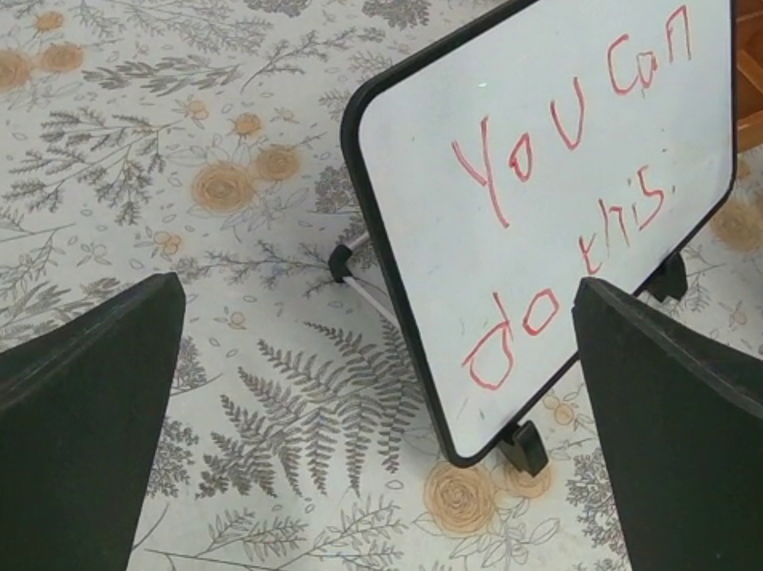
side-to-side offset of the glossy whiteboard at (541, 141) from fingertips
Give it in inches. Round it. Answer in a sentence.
The left/right gap between the gripper fingers and the glossy whiteboard at (541, 141) measures 3 in to the right.
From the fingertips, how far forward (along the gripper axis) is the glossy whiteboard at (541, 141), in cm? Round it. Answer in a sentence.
The forward distance from the fingertips along the tool axis to the glossy whiteboard at (541, 141) is 15 cm.
